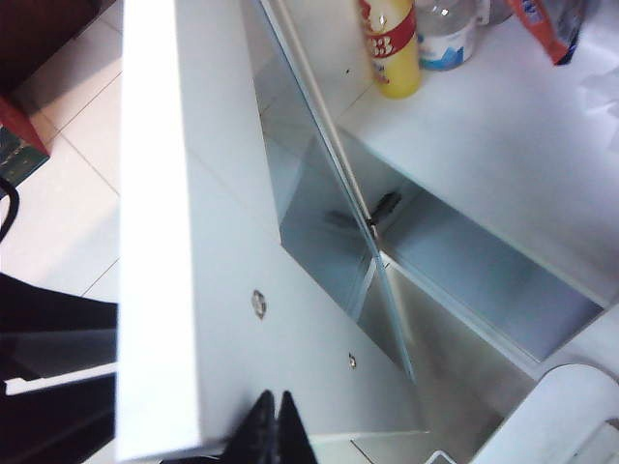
less depth (the spot at column 64, row 258 vs the spot at column 563, row 232): spot at column 563, row 232
the spot at column 542, row 378 camera range (mm): 529
3D distance between the spot at column 64, row 258 and the spot at column 594, row 175 (mm): 1287
the spot at column 430, row 155 / the spot at column 574, row 442 distance (mm): 370
distance from camera to the spot at column 430, row 155 (mm): 575
range to the spot at column 594, row 175 (mm): 504
